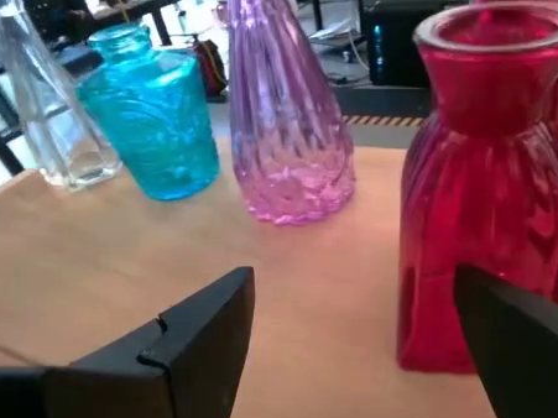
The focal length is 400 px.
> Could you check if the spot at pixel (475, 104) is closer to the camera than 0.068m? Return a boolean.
false
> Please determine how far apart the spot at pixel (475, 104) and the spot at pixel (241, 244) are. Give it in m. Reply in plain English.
My estimate is 0.148m.
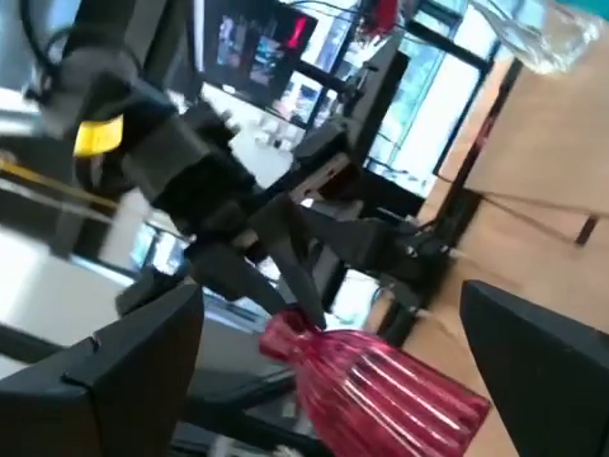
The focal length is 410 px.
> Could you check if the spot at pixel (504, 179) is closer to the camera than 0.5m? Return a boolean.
true
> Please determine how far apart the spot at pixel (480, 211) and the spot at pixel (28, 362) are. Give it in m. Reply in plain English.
My estimate is 0.723m.
